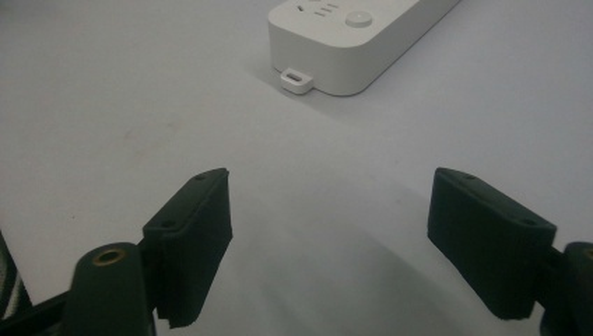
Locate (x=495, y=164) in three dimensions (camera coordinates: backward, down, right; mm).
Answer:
(-141, -1, 93)

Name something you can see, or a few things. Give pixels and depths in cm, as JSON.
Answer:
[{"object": "strip", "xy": [353, 37], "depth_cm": 15.5}]

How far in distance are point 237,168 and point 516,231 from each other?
0.368 ft

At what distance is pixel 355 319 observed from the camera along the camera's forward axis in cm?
10.3

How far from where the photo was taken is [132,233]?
128 millimetres

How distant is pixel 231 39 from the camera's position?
0.221 metres

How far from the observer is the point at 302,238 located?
12.2cm

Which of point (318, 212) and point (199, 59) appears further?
point (199, 59)

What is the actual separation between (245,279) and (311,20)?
0.137m

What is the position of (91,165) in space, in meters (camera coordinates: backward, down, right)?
(-0.152, -0.001, -0.103)

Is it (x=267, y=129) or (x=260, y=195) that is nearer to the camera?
(x=260, y=195)

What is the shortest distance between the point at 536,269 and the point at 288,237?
80 mm

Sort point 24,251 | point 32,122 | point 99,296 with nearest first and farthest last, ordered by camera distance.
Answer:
point 99,296
point 24,251
point 32,122

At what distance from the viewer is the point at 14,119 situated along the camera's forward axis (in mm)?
177

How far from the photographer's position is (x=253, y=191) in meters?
0.138

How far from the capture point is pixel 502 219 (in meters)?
0.068

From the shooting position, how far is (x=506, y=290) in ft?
0.224

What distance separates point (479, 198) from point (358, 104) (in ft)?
0.344
